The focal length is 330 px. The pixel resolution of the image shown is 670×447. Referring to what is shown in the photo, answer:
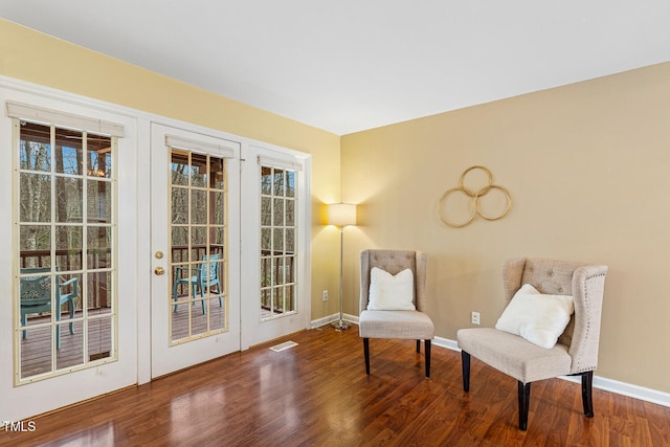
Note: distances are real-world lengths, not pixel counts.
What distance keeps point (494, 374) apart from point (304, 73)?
2976 mm

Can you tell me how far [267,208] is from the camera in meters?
3.51

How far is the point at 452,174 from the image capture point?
3.37m

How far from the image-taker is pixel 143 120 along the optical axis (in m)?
2.56

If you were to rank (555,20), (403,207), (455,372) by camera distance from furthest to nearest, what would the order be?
(403,207) > (455,372) > (555,20)

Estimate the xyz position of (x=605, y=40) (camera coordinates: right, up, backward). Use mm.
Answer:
(1755, 1188, -2119)

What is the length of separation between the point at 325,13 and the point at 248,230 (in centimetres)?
208

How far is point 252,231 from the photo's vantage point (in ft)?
11.0

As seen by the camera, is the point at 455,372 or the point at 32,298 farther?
the point at 455,372

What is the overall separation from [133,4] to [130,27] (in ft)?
0.86

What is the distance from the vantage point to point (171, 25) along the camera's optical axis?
2027 mm

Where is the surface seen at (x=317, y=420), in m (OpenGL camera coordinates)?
(-0.11, -1.28, -2.12)

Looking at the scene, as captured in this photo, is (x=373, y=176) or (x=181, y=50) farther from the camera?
(x=373, y=176)

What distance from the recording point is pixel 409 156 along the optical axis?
368 centimetres

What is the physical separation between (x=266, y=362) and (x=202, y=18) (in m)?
2.71

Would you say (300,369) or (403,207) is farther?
(403,207)

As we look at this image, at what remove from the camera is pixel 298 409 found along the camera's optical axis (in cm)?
223

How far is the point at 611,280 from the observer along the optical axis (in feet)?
8.33

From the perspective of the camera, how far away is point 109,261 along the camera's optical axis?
2.42 meters

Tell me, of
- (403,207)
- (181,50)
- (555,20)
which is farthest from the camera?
(403,207)

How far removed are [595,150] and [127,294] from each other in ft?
12.6

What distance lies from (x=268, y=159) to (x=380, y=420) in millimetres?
2566

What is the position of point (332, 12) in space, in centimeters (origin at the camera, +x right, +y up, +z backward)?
(-2, 122, -188)
